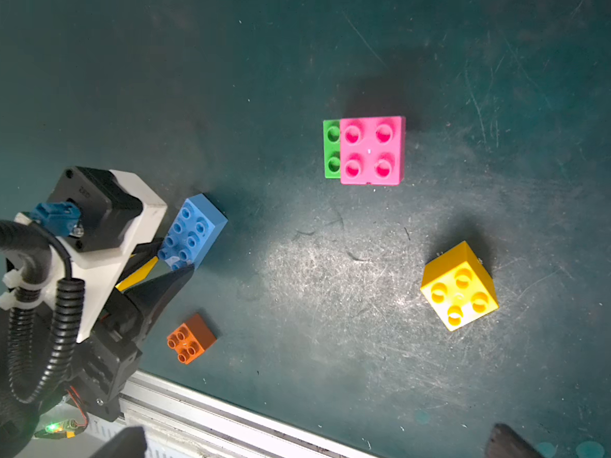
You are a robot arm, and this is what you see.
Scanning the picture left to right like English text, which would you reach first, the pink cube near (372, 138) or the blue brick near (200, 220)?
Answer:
The blue brick
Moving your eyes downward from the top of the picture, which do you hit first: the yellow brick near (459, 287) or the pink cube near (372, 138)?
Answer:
The pink cube
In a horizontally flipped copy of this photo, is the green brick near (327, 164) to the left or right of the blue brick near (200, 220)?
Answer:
Left
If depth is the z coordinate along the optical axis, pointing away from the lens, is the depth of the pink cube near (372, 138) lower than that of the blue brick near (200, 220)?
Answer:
Yes
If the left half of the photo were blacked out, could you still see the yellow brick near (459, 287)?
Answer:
Yes
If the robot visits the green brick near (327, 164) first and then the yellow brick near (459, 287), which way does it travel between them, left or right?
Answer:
Right
